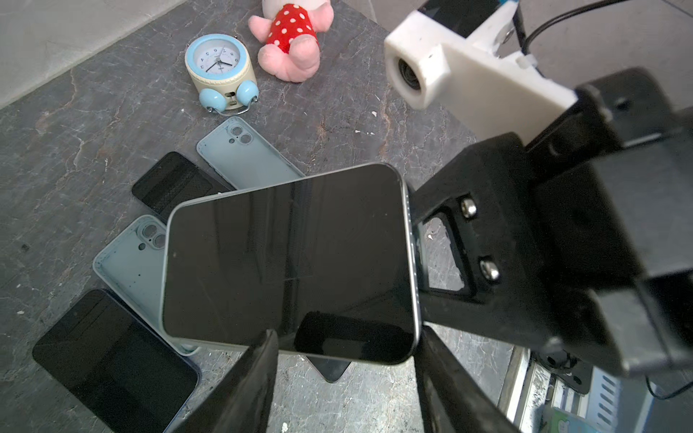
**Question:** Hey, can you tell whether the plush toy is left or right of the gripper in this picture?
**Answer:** Left.

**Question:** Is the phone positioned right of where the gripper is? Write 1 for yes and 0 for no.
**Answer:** 0

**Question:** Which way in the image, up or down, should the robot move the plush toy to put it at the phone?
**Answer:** Down.

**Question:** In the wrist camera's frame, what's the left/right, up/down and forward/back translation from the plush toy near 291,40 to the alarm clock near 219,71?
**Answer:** 9.1 cm left, 5.4 cm down, 2.4 cm back.

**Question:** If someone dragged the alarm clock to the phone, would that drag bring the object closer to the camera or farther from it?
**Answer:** Closer.

